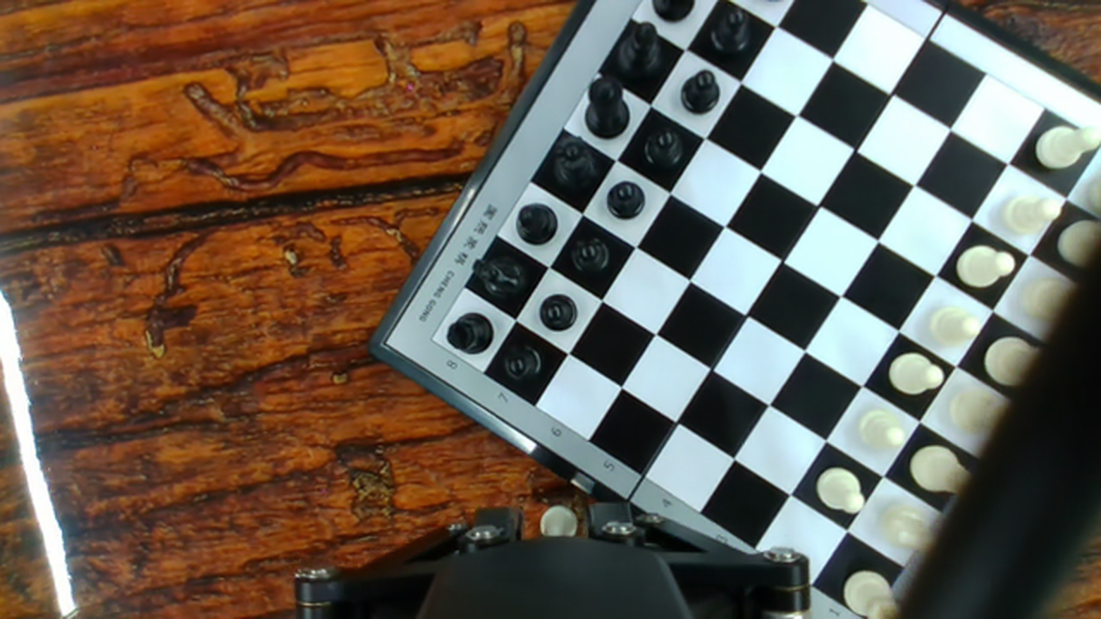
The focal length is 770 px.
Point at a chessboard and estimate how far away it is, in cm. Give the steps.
Position in the image: (740, 286)
Edge pixels: (519, 101), (1013, 388)
Size in pixels = √((1013 - 519)² + (388 - 101)²) = 571 px
Actual size ≈ 19.8 cm
Distance = focal length × actual size / size in pixels = 770 × 19.8 / 571 = 26.7 cm
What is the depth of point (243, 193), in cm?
30.5
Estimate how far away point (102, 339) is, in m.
0.31
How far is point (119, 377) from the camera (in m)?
0.31
